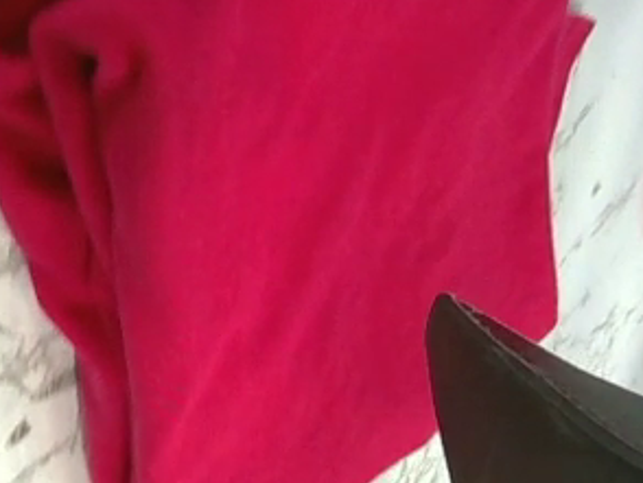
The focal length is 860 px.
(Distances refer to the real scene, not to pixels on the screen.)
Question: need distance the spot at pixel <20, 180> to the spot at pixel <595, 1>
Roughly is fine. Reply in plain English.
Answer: The segment joining the spot at pixel <20, 180> and the spot at pixel <595, 1> has a length of 26 cm.

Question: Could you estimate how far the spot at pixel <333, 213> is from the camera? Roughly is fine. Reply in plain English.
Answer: From where the picture was taken, the spot at pixel <333, 213> is about 23 cm away.

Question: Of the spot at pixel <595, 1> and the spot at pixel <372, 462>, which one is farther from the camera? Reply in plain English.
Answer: As for the spot at pixel <372, 462> and the spot at pixel <595, 1>, the farther away is the spot at pixel <595, 1>.

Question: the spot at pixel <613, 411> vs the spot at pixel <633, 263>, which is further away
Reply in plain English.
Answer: Comparing the spot at pixel <633, 263> and the spot at pixel <613, 411>, the more distant object is the spot at pixel <633, 263>.

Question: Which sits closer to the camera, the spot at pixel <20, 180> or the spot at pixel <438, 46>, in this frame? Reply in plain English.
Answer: Measured from the camera, the closer of the spot at pixel <20, 180> and the spot at pixel <438, 46> is the spot at pixel <20, 180>.

